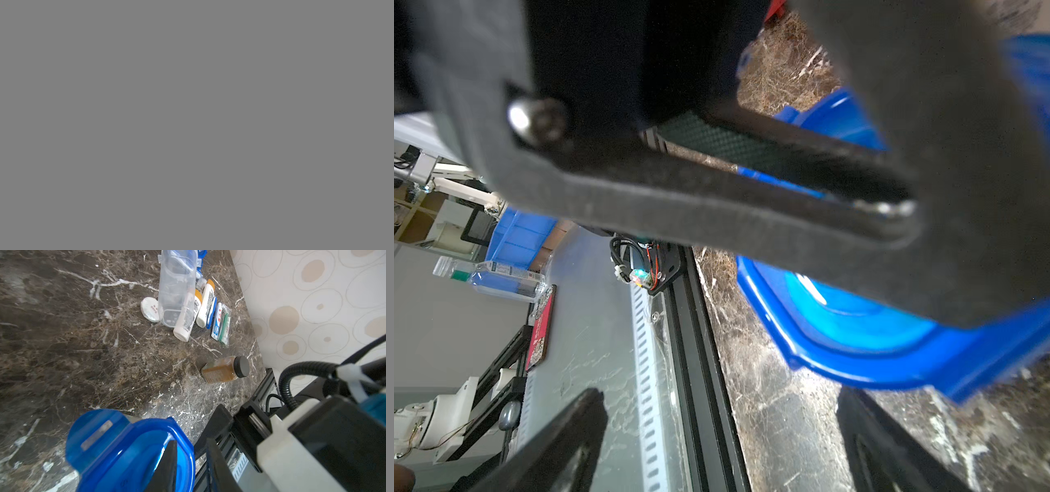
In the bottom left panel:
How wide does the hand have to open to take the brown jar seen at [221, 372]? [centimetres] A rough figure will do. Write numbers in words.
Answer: five centimetres
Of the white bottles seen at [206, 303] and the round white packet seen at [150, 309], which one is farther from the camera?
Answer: the white bottles
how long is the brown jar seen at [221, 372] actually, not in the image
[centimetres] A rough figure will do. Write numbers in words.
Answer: eleven centimetres
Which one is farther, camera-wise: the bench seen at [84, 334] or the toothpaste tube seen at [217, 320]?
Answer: the toothpaste tube
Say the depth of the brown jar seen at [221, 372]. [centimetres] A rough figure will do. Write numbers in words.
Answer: thirty centimetres
